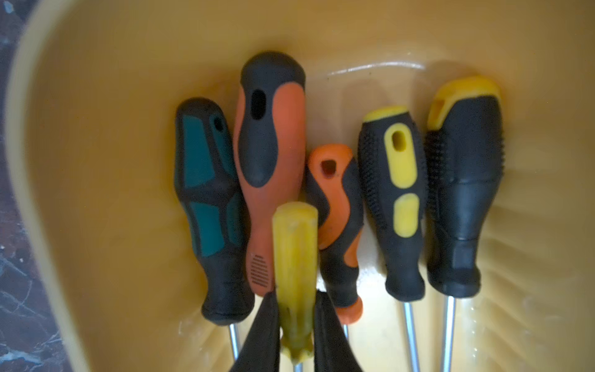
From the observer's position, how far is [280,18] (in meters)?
0.066

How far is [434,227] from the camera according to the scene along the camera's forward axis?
9.6 cm

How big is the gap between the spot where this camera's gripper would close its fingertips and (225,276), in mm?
35

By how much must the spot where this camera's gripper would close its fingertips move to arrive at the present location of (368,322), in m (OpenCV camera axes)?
(0.042, 0.024, 0.026)

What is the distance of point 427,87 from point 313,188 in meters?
0.070

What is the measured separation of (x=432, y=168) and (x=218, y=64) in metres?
0.094

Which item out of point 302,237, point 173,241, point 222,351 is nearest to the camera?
point 302,237

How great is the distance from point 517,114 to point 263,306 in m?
0.116

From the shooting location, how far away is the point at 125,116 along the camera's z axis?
7.2cm

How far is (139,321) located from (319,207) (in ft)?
0.257

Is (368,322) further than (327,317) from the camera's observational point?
Yes

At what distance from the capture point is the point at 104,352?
6.6 cm

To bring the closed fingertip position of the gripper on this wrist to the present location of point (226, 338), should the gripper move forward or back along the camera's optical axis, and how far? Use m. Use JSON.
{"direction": "forward", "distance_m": 0.026}

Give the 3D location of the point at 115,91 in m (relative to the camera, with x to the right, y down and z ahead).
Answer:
(-0.056, -0.027, 0.065)

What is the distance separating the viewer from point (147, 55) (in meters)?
0.063

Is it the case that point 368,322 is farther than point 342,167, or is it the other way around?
point 368,322

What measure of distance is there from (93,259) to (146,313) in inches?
1.13

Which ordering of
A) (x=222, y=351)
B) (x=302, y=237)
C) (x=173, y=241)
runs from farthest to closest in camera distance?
1. (x=222, y=351)
2. (x=173, y=241)
3. (x=302, y=237)

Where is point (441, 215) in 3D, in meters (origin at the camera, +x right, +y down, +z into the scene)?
(0.062, 0.012, 0.089)

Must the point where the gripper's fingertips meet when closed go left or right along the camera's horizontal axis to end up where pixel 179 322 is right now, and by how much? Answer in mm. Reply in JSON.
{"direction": "left", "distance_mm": 52}

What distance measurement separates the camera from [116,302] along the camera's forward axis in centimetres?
7.0

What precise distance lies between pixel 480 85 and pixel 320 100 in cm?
6.2

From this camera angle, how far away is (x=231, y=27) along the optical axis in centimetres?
6.5

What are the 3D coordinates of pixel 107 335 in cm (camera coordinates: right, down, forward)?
(-6.1, 4.6, 6.7)

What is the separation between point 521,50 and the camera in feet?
0.221

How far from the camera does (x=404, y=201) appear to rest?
3.21 inches

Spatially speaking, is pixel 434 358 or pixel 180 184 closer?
pixel 180 184
